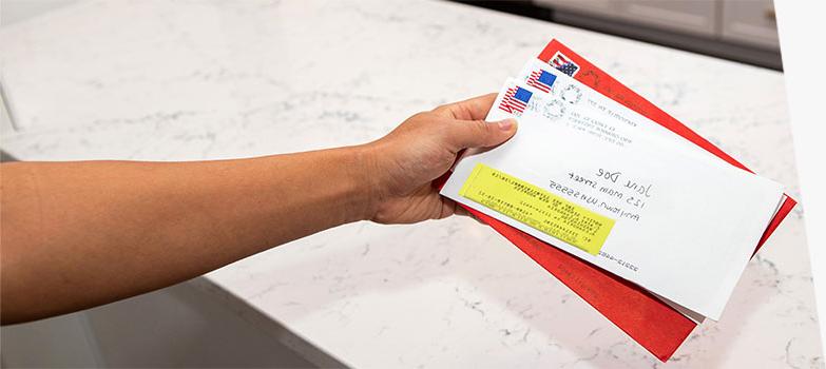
Q: longest dimension the yellow forwarding label
Use centimetres. Round it.
A: 12
Q: Let me know whether the yellow forwarding label exceeds 2 cm in width. Write 1 for yes and 0 for no.
A: 1
Q: Please tell me how long the white envelope located at (621,196) is. Use centimetres. Round it.
A: 24
Q: is the white envelope located at (621,196) over 7 cm wide
Write 1 for yes and 0 for no.
A: 1
Q: Give me the depth of the red envelope located at (598,280). Use centimetres. Round it.
A: 120
